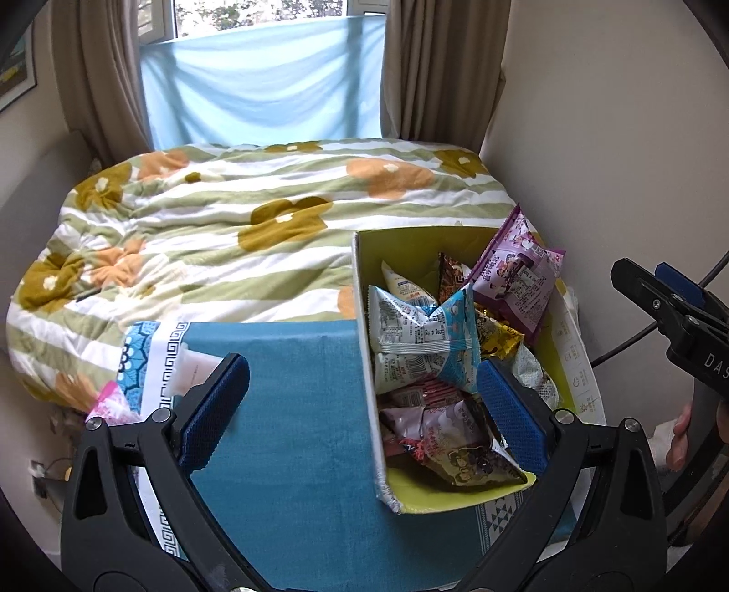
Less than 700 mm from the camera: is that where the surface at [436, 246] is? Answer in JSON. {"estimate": true}
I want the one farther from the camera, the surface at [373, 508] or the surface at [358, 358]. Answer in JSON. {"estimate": "surface at [358, 358]"}
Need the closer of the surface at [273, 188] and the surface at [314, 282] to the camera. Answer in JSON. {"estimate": "surface at [314, 282]"}
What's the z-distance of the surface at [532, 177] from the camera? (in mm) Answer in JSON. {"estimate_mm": 909}
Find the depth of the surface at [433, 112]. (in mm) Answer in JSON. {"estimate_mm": 1134}
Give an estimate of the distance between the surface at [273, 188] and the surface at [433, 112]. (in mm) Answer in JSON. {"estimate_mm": 850}
